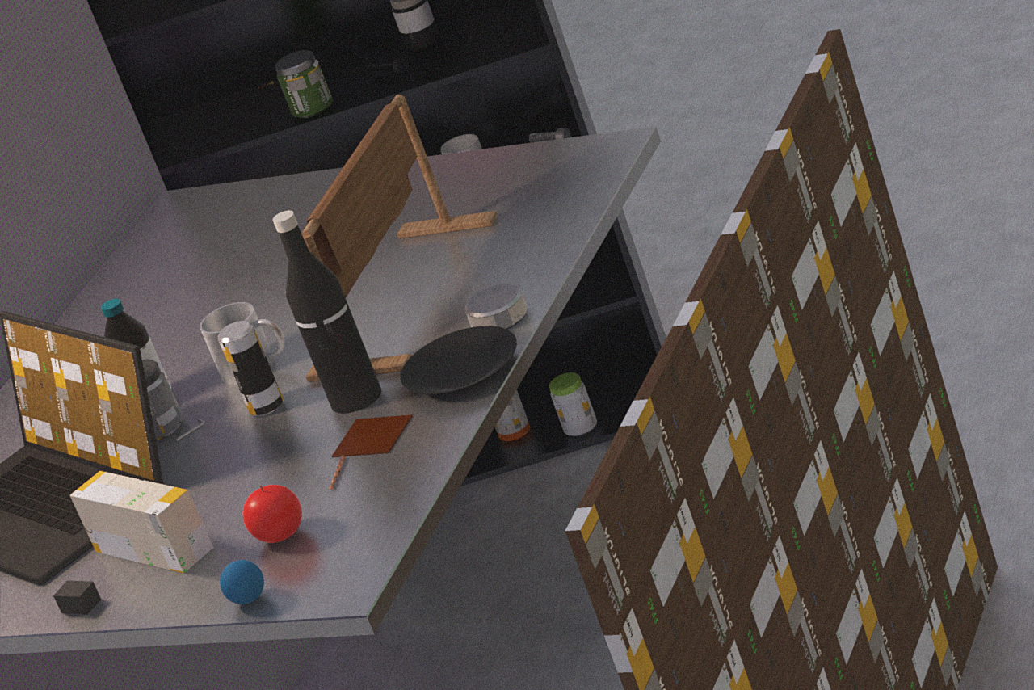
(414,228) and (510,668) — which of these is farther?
(510,668)

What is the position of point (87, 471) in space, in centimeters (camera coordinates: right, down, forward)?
(-61.2, 18.0, 429.5)

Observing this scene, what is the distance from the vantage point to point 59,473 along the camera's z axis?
431.4cm

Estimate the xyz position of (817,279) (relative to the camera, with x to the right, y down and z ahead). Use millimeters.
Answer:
(433, -95, 4340)

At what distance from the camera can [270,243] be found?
4.794 metres

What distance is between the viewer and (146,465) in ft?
13.751

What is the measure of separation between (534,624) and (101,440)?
1.242 metres

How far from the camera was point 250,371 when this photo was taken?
425.6 centimetres

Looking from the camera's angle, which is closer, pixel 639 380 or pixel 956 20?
pixel 639 380

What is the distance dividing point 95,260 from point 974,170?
209.1cm

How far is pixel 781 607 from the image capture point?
4.098 m

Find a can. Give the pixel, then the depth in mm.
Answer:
(250, 368), 4255 mm

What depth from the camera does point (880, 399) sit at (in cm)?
453.9

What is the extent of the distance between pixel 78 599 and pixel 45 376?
47.2 centimetres

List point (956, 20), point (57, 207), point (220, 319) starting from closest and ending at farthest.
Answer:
point (220, 319), point (57, 207), point (956, 20)

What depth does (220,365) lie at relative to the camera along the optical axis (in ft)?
14.439

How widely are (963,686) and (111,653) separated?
1.361m

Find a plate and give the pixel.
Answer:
(458,359)

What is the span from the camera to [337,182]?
4.315 meters
